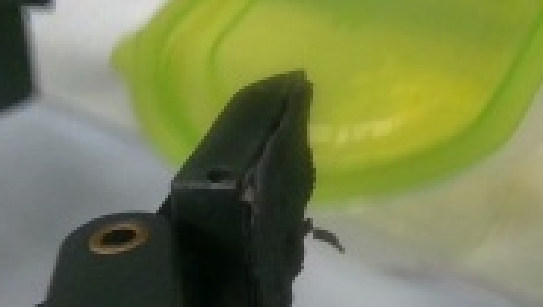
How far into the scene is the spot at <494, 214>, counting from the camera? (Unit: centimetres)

Around 17 centimetres.

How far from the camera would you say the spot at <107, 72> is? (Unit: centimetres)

Roughly 28 centimetres.

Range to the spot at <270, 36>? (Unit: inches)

7 inches or so.

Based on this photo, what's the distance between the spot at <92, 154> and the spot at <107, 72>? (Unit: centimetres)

Somewhere around 3 centimetres.

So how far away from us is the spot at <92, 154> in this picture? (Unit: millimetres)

268 millimetres.

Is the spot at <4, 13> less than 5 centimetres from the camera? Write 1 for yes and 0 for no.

0

